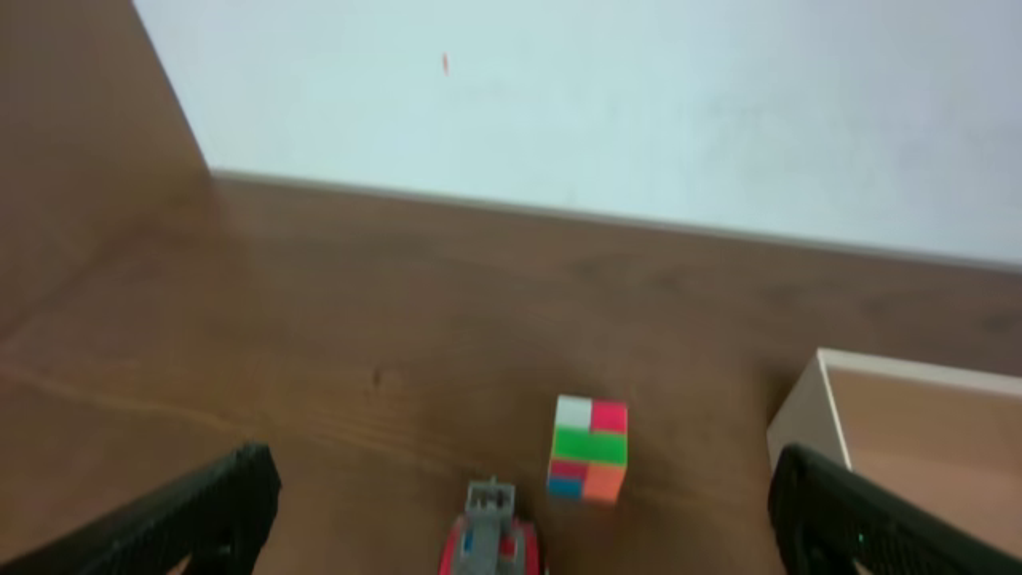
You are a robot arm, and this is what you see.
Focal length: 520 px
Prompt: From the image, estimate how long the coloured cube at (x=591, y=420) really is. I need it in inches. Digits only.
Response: 2.8

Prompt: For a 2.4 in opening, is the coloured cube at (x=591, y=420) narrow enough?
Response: Yes.

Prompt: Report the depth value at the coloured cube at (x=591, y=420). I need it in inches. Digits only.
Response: 14.1

